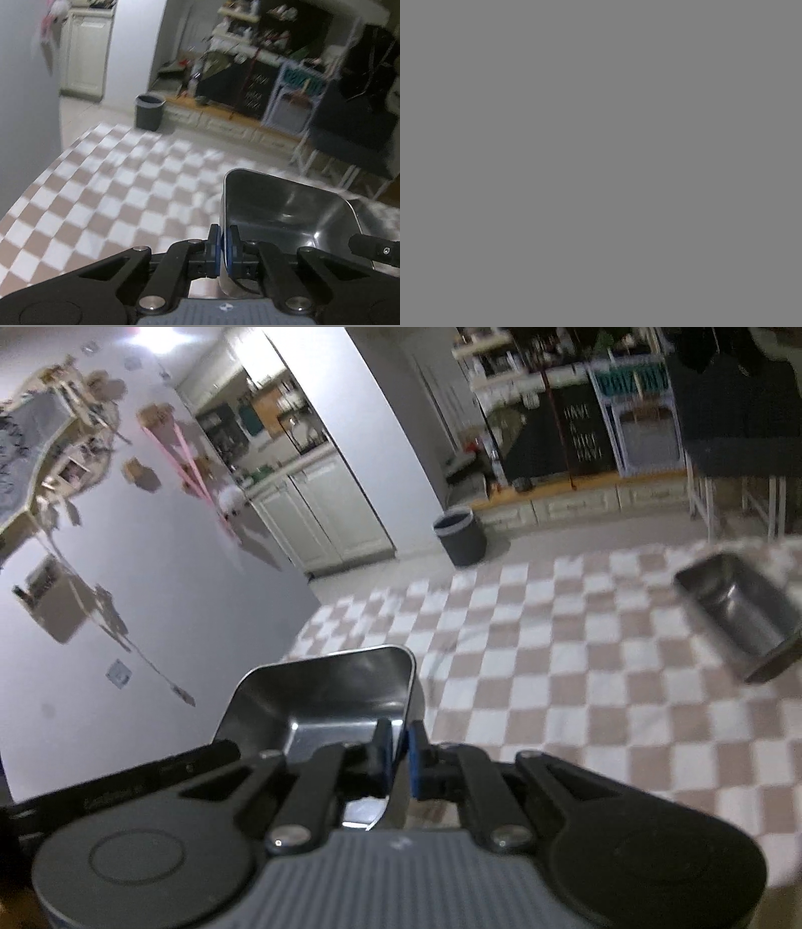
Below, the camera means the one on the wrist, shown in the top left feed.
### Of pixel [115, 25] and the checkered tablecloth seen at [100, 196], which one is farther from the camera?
pixel [115, 25]

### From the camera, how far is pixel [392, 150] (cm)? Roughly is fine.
185 cm

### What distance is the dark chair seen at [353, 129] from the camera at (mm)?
1809 mm

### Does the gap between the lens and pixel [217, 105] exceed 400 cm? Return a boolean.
false

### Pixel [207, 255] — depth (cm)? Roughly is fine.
10 cm

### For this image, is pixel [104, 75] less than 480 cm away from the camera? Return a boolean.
true

